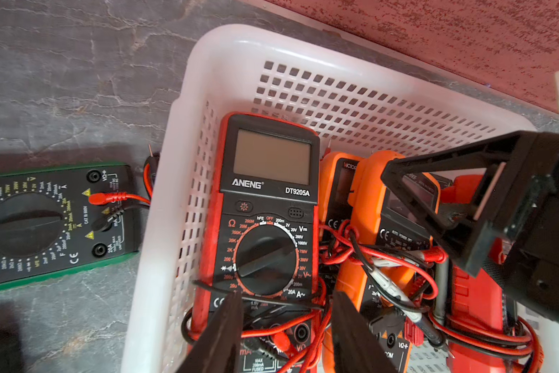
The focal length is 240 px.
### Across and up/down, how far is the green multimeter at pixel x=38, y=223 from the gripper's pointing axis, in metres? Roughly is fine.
The in-plane displacement from the gripper axis to the green multimeter at pixel x=38, y=223 amounts to 0.19 metres left and 0.03 metres down.

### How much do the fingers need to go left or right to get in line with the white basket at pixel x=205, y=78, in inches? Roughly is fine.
That's 2 inches left.

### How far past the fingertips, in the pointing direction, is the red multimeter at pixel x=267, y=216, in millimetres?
That'd be 85 millimetres.

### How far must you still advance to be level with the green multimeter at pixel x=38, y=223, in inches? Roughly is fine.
Around 3 inches forward.

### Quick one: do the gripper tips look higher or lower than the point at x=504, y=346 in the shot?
The gripper tips are higher in the shot.

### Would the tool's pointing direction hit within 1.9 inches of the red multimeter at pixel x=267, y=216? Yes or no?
yes

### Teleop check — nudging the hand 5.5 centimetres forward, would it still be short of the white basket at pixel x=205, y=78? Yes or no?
yes

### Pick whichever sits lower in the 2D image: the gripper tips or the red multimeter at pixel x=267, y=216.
In the 2D image, the gripper tips appear lower than the red multimeter at pixel x=267, y=216.

